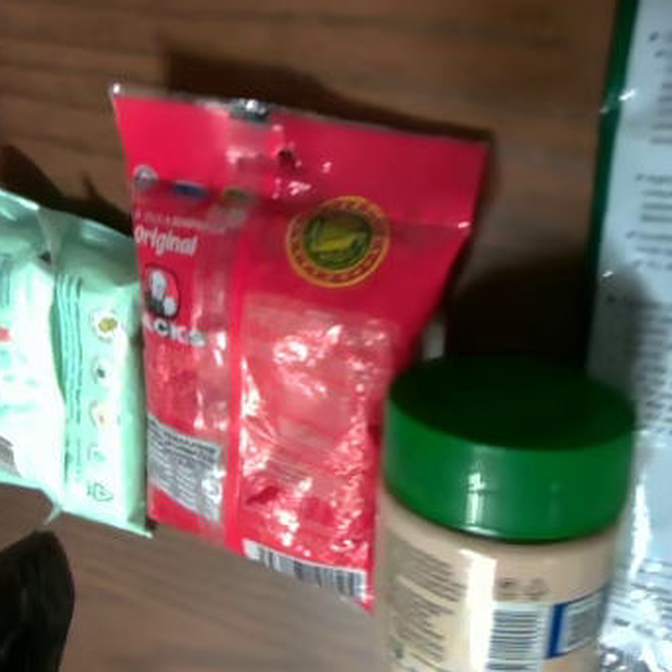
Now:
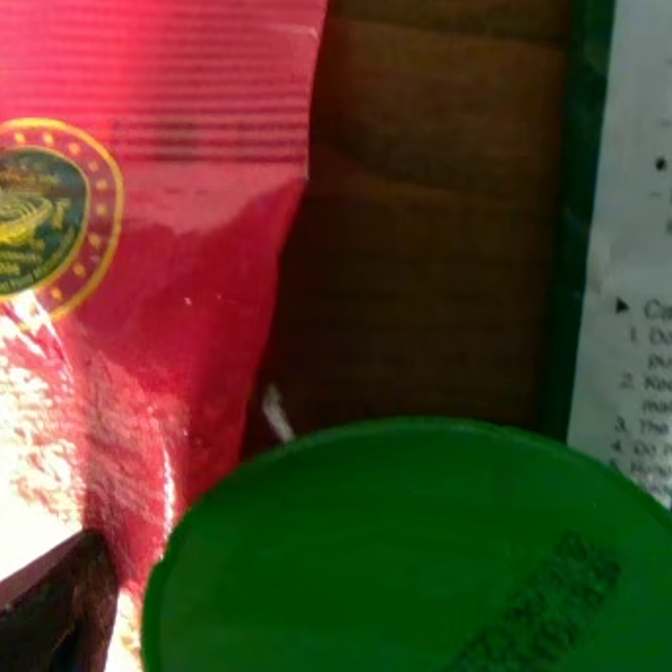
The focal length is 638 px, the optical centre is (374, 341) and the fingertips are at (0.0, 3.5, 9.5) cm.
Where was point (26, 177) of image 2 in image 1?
[347, 221]
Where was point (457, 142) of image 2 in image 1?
[539, 218]
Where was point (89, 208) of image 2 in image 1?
[374, 237]
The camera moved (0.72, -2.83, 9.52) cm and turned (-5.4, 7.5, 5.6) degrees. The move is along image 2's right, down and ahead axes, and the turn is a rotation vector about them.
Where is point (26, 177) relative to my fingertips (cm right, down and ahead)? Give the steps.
In image 1: (347, 221)
Lens distortion: small
Corrected for the turn = (347, 221) rotated by (5.4, -7.5, -5.6) degrees = (246, 163)
Parallax in x = 246 - 26 = 220 px
Pixels from centre = 246 - 374 = -128 px
Depth = (focal length * move right - pixels from centre * move ahead) / parallax = (638 * 0.72 - (-128) * 9.52) / 220 = (459.36 - (-1218.56)) / 220 = 1677.92 / 220 = 7.6 cm
Right of the camera = (x - centre x) * depth / focal length = (26 - 374) * 7.6 / 638 = -4.1 cm
Down from the camera = (y - centre y) * depth / focal length = (177 - 341) * 7.6 / 638 = -2.0 cm
Offset = (right, down, depth) - fingertips = (-4.1, -2.0, 7.6) - (0.0, 3.5, 9.5) = (-4.1, -5.5, -1.9) cm
Between the fingers? no
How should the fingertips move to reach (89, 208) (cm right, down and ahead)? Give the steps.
In image 1: (374, 237)
Lens distortion: small
Corrected for the turn = (374, 237) rotated by (5.4, -7.5, -5.6) degrees = (276, 177)
Parallax in x = 276 - 89 = 187 px
Pixels from centre = 276 - 374 = -98 px
Depth = (focal length * move right - pixels from centre * move ahead) / parallax = (638 * 0.72 - (-98) * 9.52) / 187 = (459.36 - (-932.96)) / 187 = 1392.32 / 187 = 7.4 cm
Right of the camera = (x - centre x) * depth / focal length = (89 - 374) * 7.4 / 638 = -3.3 cm
Down from the camera = (y - centre y) * depth / focal length = (208 - 341) * 7.4 / 638 = -1.5 cm
Offset = (right, down, depth) - fingertips = (-3.3, -1.5, 7.4) - (0.0, 3.5, 9.5) = (-3.3, -5.0, -2.1) cm
Between the fingers? no
